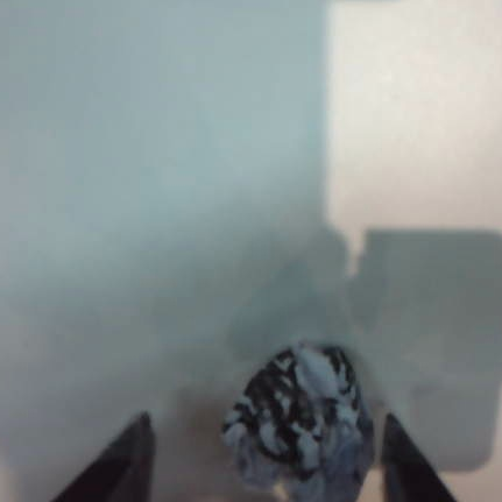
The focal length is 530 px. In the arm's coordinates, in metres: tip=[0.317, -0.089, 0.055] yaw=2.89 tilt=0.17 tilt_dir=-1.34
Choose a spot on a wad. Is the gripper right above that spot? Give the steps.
Wad: at (302, 415)
Where the gripper would land: (272, 407)
Gap right in the image ≈ 0.005 m
Gap up in the image ≈ -0.001 m
Image right, in the arm's axes = (cos(yaw), sin(yaw)) = (cos(2.89), sin(2.89)) = (-0.969, 0.249)
Image up, in the arm's axes = (-sin(yaw), cos(yaw)) = (-0.249, -0.969)
Move = gap right × image right + gap up × image up = 0.005 × (-0.969, 0.249) + (-0.001) × (-0.249, -0.969) = (-0.005, 0.002) m
Target = tip + move = (0.317, -0.089) + (-0.005, 0.002) = (0.312, -0.087) m
Distance to move = √((-0.005)² + 0.002²) = 0.005 m
Lined up (within 0.02 m)? 0.005 < 0.02, so yes
